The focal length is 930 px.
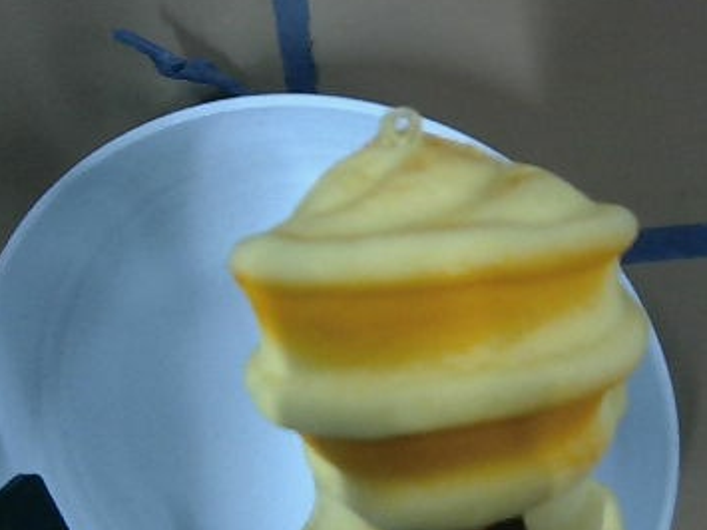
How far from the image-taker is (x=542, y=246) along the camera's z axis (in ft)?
0.45

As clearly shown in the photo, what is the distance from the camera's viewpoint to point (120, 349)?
28.9cm

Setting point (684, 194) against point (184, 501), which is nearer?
point (684, 194)

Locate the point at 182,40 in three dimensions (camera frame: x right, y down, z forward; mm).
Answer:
(-49, -64, 262)

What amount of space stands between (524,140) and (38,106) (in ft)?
0.47

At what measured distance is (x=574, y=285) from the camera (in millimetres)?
141

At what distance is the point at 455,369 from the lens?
13.7 cm

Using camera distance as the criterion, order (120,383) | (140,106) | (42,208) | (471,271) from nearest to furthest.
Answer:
(471,271)
(42,208)
(140,106)
(120,383)

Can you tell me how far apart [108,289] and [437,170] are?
0.16 metres

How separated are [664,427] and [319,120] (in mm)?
121

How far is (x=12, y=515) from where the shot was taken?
0.817 ft

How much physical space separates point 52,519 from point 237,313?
0.07 m

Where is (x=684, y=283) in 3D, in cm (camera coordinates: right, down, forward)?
(9.4, 0.5, 26.0)

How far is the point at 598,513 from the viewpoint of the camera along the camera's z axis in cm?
15.3

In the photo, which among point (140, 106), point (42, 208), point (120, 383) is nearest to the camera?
point (42, 208)

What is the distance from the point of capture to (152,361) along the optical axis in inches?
11.42

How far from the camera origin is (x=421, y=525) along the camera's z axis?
0.469 ft

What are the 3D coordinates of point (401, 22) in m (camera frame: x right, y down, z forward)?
(0.013, -0.066, 0.251)

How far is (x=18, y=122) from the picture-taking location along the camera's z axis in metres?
0.28

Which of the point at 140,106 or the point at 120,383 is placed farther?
the point at 120,383

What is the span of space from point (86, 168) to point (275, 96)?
0.05 meters

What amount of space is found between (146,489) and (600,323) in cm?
19.8

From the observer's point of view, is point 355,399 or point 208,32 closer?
point 355,399
